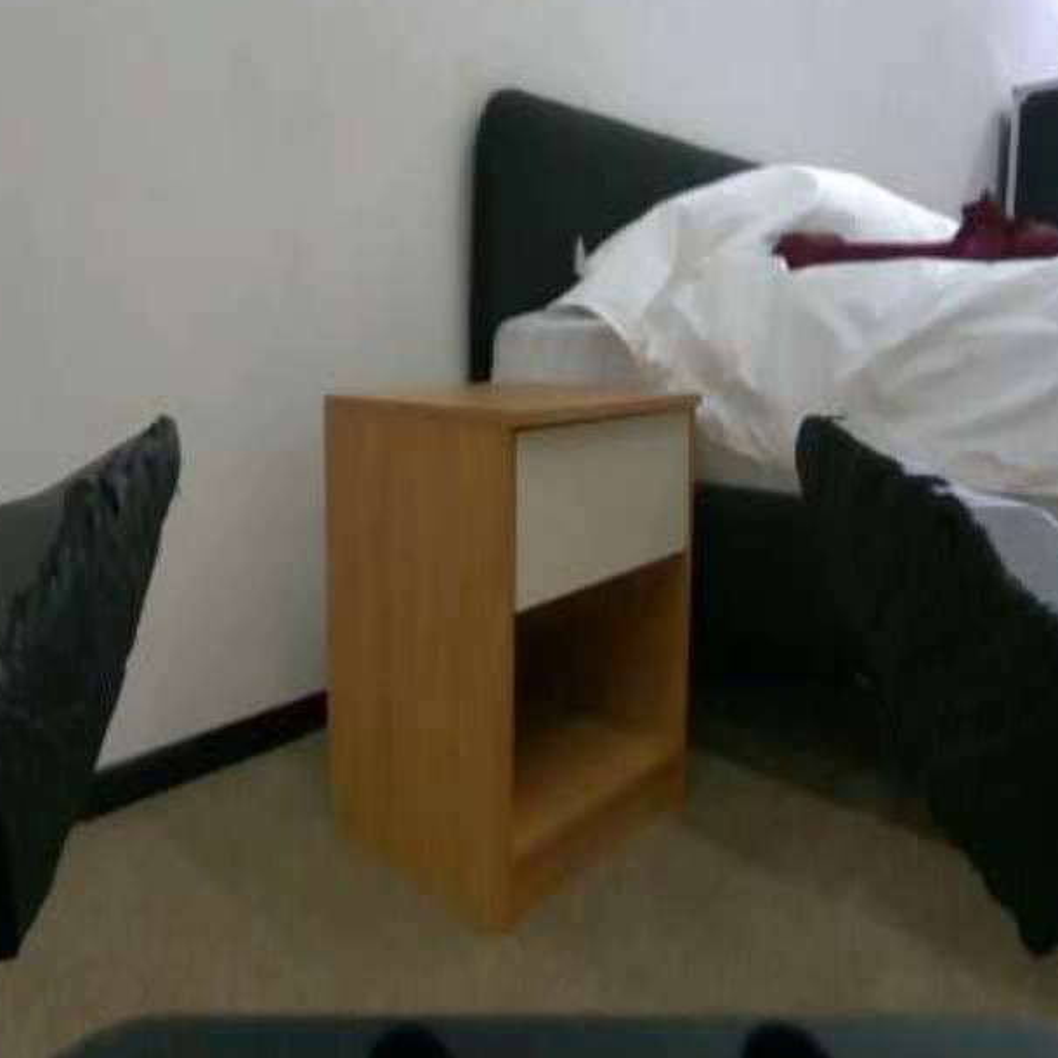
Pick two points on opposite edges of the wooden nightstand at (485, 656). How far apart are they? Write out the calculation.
Actual size ≈ 47.9 cm
Opposite edges: (330, 656), (687, 656)
Apparent size = 687 − 330 = 357 px
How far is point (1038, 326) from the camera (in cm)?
91.6
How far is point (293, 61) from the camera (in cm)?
125.0
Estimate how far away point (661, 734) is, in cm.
115.3
